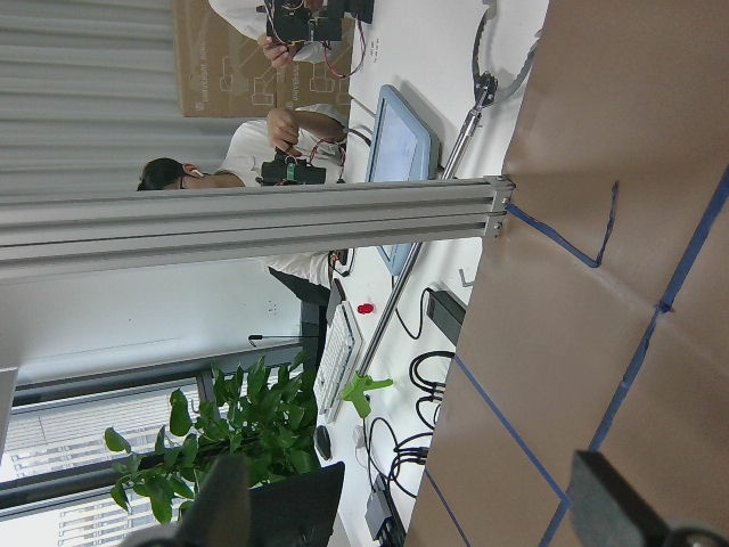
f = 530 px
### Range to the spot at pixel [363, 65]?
1.109 m

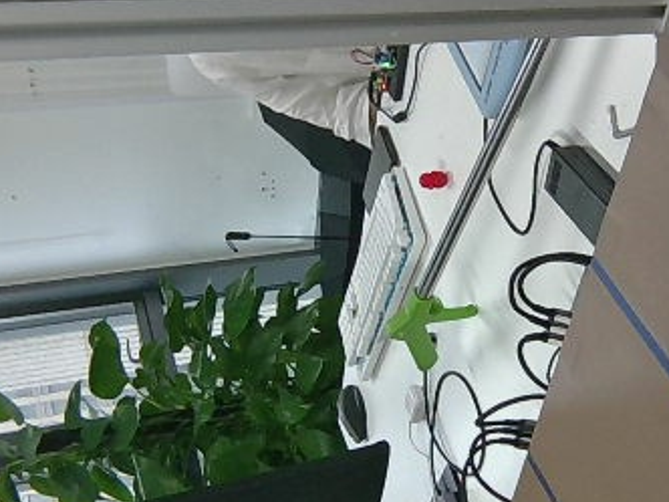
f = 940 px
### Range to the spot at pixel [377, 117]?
1.395 m

